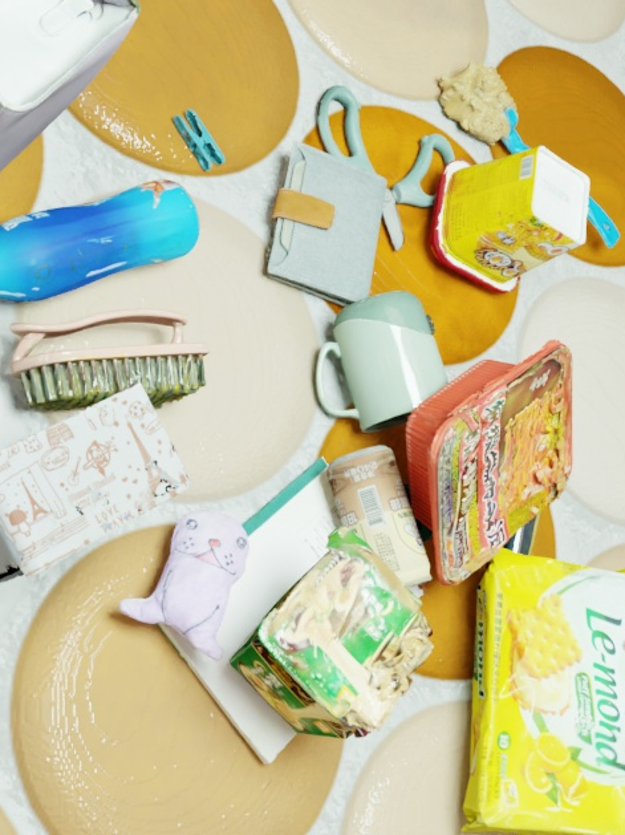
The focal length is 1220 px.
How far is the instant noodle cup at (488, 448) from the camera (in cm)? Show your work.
Endpoints: (559, 342), (442, 582)
Actual span ≈ 22.4 cm
Span in the image = √((559 - 442)² + (582 - 342)²) = 267 px
Distance from the camera = focal length · actual span / span in the image = 1220 · 22.4 / 267 = 102.4 cm
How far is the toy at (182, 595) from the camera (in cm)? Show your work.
Endpoints: (227, 516), (172, 630)
Actual span ≈ 9.4 cm
Span in the image = √((227 - 172)² + (630 - 516)²) = 127 px
Distance from the camera = focal length · actual span / span in the image = 1220 · 9.4 / 127 = 90.3 cm
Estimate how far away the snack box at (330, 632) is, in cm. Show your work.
Endpoints: (396, 576), (282, 717)
Actual span ≈ 13.4 cm
Span in the image = √((396 - 282)² + (717 - 576)²) = 181 px
Distance from the camera = focal length · actual span / span in the image = 1220 · 13.4 / 181 = 90.3 cm
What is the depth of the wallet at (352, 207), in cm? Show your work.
Endpoints: (345, 159), (310, 294)
Actual span ≈ 12.4 cm
Span in the image = √((345 - 310)² + (294 - 159)²) = 139 px
Distance from the camera = focal length · actual span / span in the image = 1220 · 12.4 / 139 = 108.8 cm
